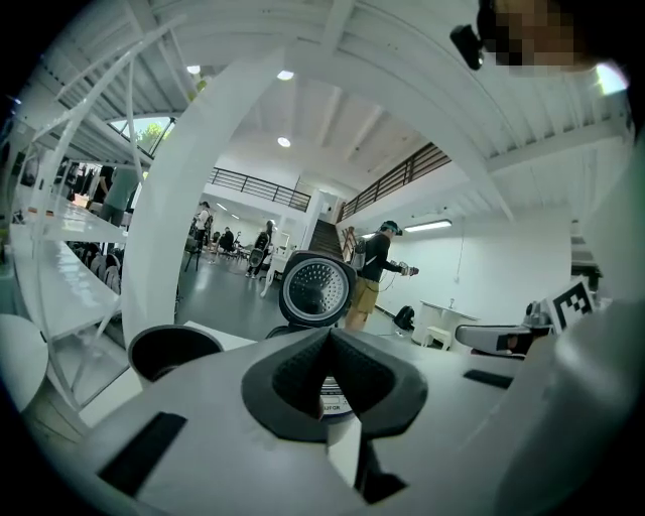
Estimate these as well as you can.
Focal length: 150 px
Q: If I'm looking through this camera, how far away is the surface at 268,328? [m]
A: 1.80
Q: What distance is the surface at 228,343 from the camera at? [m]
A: 0.52
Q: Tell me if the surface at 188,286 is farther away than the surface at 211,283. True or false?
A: False.
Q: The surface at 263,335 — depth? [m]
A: 1.63
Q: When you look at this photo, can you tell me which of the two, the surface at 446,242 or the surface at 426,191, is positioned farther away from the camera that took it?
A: surface at 446,242
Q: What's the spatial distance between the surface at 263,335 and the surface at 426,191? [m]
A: 3.20
